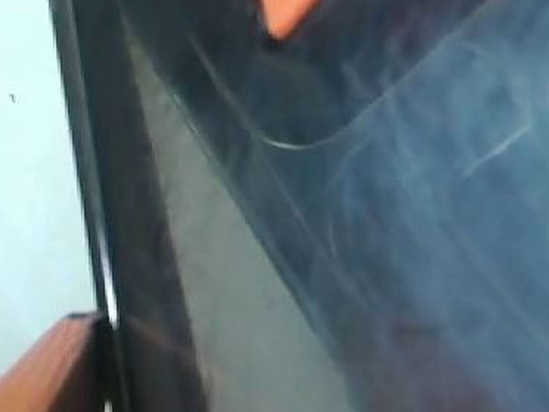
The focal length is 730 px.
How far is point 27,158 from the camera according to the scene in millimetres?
333

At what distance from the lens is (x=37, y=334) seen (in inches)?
13.59

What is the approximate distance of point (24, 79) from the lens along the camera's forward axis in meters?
0.327

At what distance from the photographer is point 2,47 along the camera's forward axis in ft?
1.096

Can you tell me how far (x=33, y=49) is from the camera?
32.1cm

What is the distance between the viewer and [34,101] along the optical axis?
1.064 ft

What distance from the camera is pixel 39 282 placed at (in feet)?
1.115
